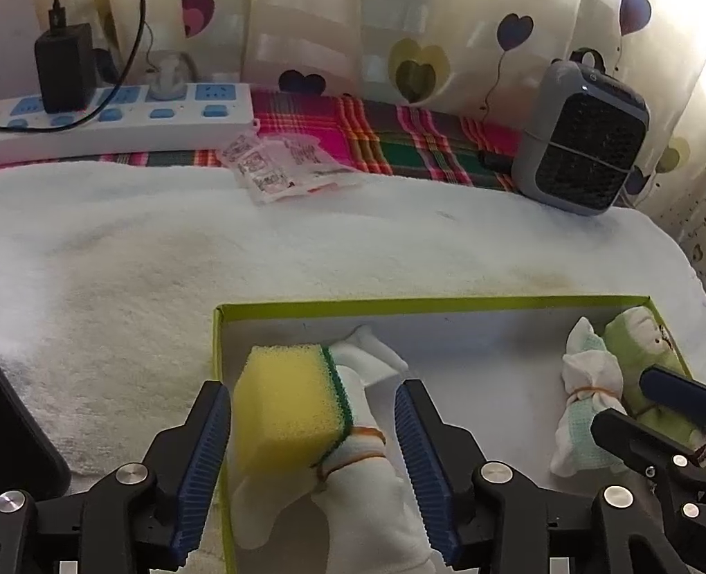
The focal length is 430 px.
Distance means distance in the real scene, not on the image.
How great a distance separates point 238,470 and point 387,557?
5.5 centimetres

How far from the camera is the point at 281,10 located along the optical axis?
0.307 m

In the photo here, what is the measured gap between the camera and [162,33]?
0.293 metres

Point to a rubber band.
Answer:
(368, 433)

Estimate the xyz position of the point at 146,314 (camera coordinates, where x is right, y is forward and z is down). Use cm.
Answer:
(-9.7, 18.5, 1.3)

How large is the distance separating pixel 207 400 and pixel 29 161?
0.914ft

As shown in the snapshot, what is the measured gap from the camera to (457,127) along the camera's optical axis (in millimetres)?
428

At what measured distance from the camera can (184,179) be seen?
25.6 centimetres

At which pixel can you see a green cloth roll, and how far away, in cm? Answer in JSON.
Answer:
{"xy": [648, 358], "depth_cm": 19.5}

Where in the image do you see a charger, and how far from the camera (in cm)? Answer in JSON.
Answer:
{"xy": [65, 69], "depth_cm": 23.1}

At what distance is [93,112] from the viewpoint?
9.69 inches

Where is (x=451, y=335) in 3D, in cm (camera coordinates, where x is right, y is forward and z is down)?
(4.9, 20.5, 2.4)

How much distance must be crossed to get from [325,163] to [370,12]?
173 mm

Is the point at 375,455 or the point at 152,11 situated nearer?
the point at 375,455

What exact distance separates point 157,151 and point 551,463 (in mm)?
323

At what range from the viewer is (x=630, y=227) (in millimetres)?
386

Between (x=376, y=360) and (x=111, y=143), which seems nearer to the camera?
(x=376, y=360)

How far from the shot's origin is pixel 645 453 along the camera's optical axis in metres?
0.137

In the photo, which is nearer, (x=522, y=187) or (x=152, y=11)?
(x=152, y=11)

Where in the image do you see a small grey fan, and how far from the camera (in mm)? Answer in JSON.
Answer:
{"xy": [582, 143], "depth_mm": 313}

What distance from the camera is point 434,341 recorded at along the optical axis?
203mm
